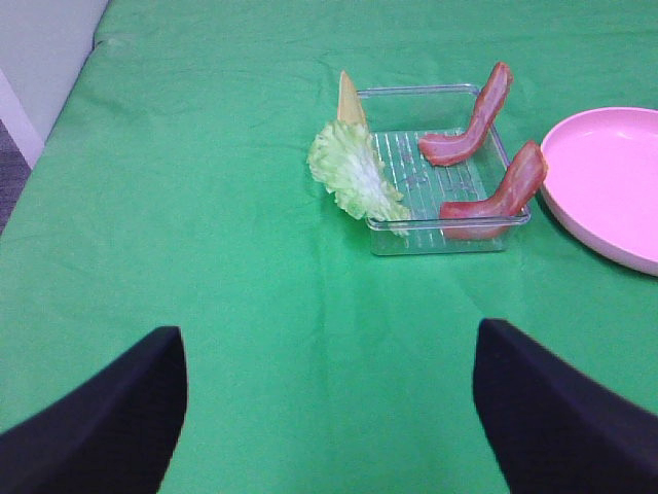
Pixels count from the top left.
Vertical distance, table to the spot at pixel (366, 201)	5.6 cm
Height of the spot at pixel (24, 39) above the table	8.2 cm
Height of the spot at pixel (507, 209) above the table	3.6 cm
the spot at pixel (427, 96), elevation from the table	4.0 cm
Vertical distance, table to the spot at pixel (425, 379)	0.0 cm
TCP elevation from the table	24.4 cm
